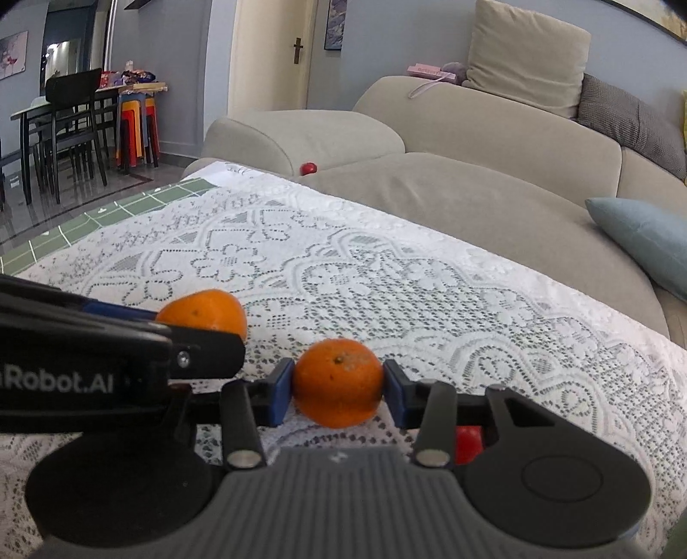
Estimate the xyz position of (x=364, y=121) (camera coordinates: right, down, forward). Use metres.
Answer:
(0.079, -0.530, 0.921)

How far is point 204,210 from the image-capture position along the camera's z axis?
364mm

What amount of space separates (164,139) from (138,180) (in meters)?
0.488

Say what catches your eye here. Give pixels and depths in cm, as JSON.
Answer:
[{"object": "red fruit", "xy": [467, 443], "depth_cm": 11.4}, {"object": "smaller mandarin", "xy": [338, 382], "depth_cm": 11.9}]

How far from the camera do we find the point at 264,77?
6.895 feet

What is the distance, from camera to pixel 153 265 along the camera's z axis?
25.6 cm

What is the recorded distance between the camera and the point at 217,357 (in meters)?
0.105

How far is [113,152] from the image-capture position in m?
2.210

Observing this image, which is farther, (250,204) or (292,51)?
(292,51)

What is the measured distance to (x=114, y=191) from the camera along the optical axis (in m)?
1.703

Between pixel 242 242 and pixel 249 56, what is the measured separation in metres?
2.368

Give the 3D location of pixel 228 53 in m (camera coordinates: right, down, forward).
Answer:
(-0.756, -1.615, 1.666)

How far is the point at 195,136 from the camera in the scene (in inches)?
75.95

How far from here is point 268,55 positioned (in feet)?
6.582

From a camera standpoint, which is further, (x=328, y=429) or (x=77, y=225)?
(x=77, y=225)

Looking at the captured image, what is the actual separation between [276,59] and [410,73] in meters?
1.662

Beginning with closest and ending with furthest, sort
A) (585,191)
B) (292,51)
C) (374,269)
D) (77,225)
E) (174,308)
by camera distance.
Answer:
(174,308)
(374,269)
(77,225)
(585,191)
(292,51)

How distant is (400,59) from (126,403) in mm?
1481
